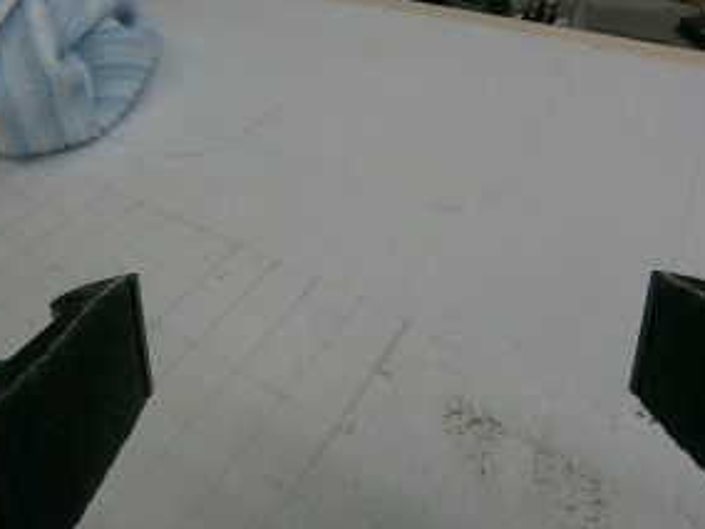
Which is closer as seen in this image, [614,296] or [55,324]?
[55,324]

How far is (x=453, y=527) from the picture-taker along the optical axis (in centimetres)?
13.9

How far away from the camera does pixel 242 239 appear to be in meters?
0.222

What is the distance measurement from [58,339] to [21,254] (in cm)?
18.0

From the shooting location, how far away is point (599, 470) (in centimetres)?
15.0

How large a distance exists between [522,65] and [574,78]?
0.032 meters

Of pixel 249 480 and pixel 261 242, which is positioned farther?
pixel 261 242

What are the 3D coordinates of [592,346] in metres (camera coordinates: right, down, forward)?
(0.079, 0.027, 0.180)

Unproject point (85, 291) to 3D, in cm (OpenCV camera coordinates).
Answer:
(-4.2, 0.4, 8.3)

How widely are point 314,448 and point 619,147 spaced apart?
0.684 feet

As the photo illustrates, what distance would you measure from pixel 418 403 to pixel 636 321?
8.4 centimetres

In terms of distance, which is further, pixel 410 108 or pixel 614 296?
pixel 410 108

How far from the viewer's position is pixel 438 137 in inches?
10.83

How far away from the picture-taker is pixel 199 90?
319mm

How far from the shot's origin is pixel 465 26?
1.242 feet

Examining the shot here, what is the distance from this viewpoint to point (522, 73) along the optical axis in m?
0.325

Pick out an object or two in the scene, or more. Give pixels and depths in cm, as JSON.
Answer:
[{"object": "towel", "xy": [16, 63], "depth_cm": 25.1}]

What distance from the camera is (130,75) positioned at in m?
0.305
